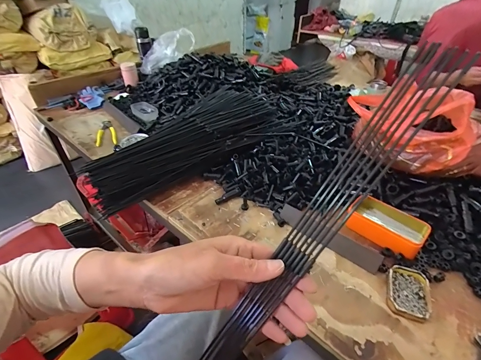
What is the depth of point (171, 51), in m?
1.171
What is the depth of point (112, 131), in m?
0.901
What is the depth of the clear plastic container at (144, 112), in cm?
102.0
